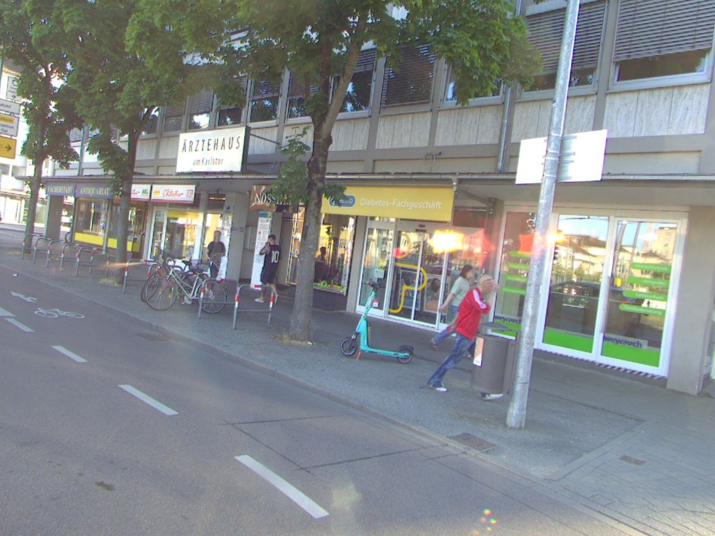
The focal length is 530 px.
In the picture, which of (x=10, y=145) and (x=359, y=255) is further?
(x=10, y=145)

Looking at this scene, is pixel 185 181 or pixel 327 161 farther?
pixel 185 181

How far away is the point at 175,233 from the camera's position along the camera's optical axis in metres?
21.3

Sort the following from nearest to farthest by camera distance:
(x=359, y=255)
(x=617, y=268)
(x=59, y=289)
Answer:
(x=617, y=268) → (x=59, y=289) → (x=359, y=255)

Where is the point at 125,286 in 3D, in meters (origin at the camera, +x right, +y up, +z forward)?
(-6.08, -0.48, 13.31)

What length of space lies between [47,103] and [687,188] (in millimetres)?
18159

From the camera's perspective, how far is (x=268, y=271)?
1355cm

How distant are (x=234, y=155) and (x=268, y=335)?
701cm

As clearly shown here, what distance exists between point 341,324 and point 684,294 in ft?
21.1

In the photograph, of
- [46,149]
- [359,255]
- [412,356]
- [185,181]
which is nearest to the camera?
[412,356]

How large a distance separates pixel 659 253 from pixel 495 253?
25.2ft

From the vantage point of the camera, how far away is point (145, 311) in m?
10.1

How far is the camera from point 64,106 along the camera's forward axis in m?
19.8

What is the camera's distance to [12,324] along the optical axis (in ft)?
24.3

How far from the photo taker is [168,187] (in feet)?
55.7

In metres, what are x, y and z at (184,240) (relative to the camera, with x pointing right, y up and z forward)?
(-7.26, 1.12, 21.53)

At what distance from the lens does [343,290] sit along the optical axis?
14.9 metres

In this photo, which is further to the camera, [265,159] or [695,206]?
[265,159]

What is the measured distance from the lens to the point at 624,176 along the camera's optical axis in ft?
27.3

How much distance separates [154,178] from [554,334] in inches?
505

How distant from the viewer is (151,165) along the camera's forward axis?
68.0ft

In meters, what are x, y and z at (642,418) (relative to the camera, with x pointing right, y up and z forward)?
(3.68, -1.89, 7.27)

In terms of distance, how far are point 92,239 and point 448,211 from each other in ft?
63.6
